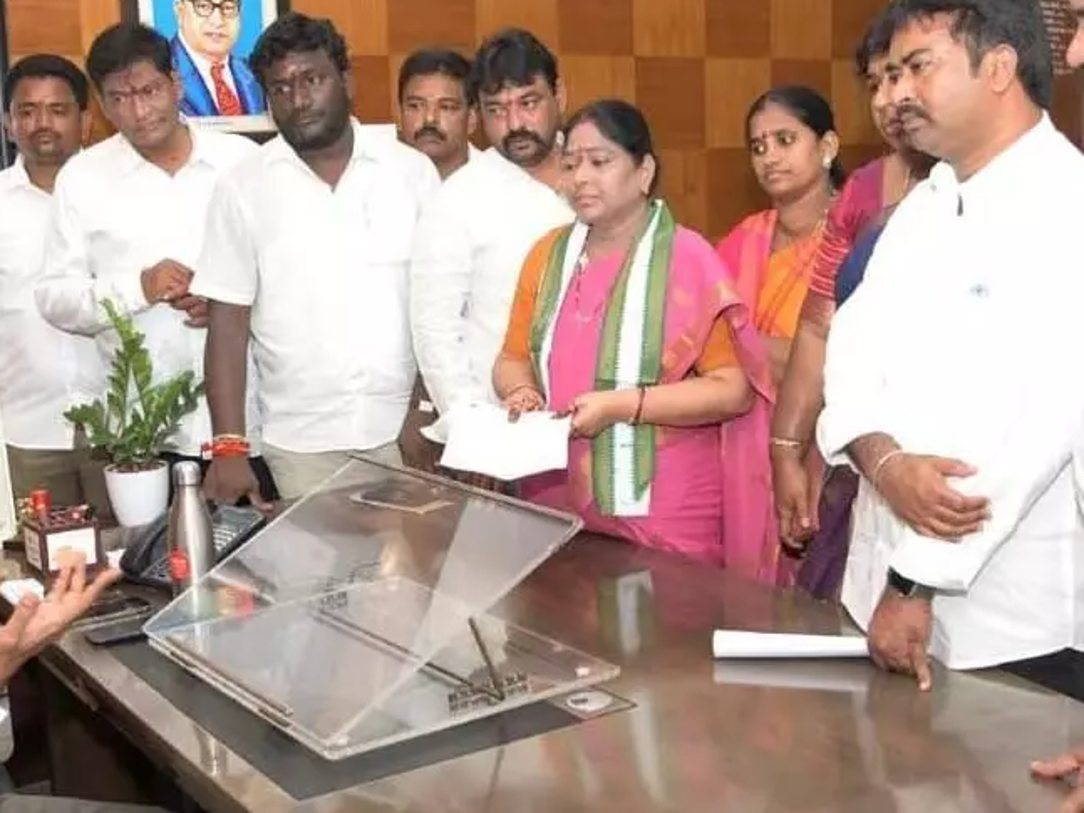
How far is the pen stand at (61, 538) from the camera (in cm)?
269.9
